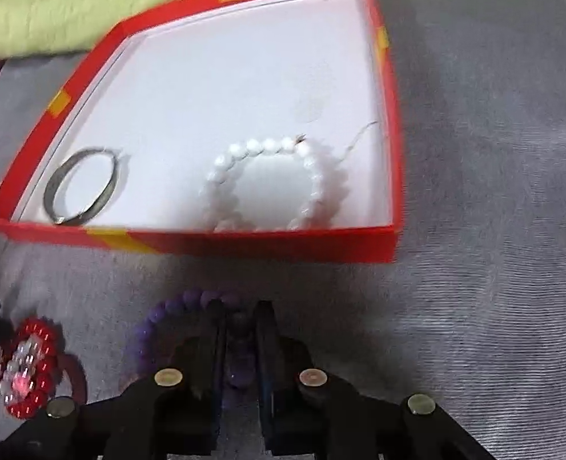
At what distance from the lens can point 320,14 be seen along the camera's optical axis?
0.252 m

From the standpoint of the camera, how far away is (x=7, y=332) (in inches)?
5.57

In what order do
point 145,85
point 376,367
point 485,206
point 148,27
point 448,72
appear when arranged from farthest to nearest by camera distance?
point 148,27 → point 145,85 → point 448,72 → point 485,206 → point 376,367

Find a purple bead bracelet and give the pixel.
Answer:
(172,306)

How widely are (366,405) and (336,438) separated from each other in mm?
13

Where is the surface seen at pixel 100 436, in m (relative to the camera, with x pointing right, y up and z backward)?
(-0.037, -0.045, -0.058)

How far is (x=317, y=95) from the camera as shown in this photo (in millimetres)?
200

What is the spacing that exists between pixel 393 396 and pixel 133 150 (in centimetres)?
20.5

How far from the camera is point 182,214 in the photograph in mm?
177

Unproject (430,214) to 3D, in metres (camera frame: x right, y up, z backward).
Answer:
(0.068, 0.006, -0.152)

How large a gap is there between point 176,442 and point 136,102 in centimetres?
25.3

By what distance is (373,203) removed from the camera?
157mm

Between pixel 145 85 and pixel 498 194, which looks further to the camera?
pixel 145 85

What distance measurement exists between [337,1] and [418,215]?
21.8 centimetres

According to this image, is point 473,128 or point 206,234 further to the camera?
point 473,128

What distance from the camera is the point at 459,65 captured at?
0.200 m

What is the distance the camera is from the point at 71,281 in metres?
0.176

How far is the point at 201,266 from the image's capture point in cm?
16.2
